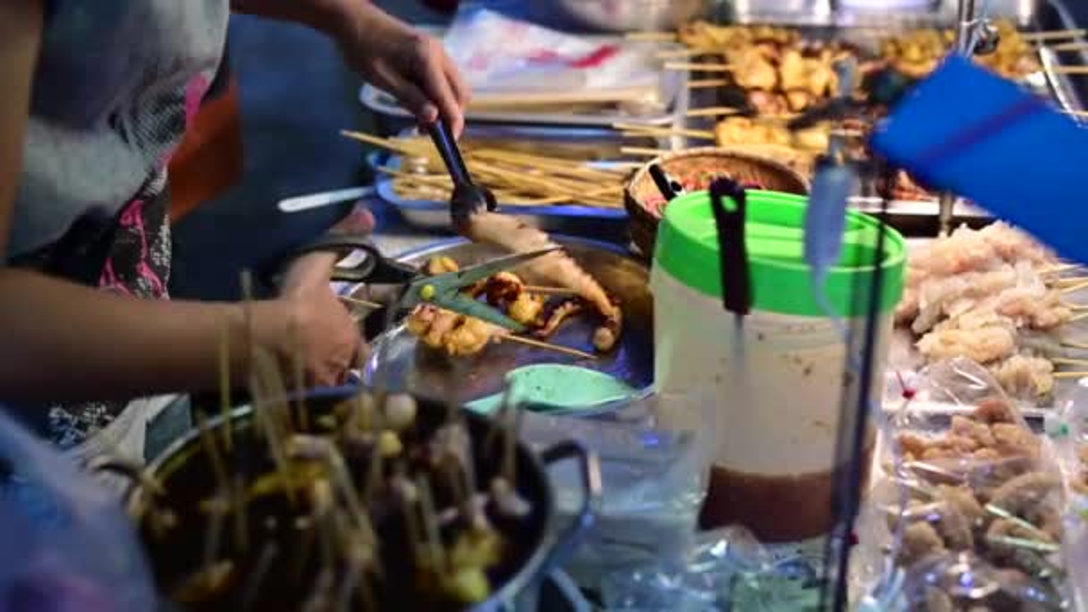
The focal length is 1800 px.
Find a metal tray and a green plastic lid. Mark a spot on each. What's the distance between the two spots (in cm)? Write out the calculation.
Metal tray: at (561, 120), depth ≈ 191.0 cm
Green plastic lid: at (779, 255), depth ≈ 118.6 cm
Difference in the image plane ≈ 21.3 cm
Depth difference = 191.0 - 118.6 = 72.4 cm
Distance = √(difference in the image plane² + depth difference²) = √(21.3² + 72.4²) = 75.5 cm
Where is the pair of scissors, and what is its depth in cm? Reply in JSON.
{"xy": [421, 280], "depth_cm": 138.3}
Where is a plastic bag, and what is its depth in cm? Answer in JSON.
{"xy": [544, 58], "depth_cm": 204.9}
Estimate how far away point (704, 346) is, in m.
1.216
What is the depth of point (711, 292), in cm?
119.4
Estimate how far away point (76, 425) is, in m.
1.360
